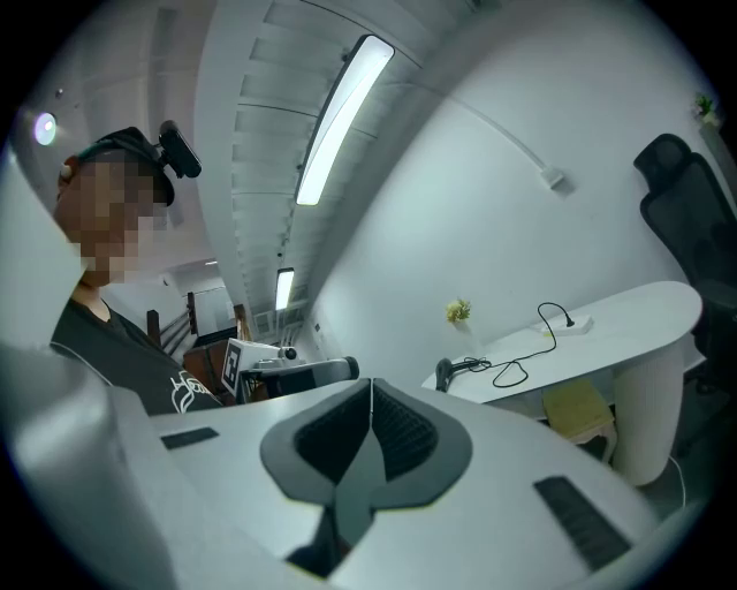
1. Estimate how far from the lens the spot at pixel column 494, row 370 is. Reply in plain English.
Looks like 23.9 inches.
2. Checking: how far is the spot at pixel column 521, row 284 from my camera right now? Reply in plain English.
The spot at pixel column 521, row 284 sits about 30.5 inches away.
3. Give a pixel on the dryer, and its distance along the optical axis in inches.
column 446, row 372, 29.7 inches
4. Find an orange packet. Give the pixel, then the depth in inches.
I don't see the orange packet anywhere in the frame.
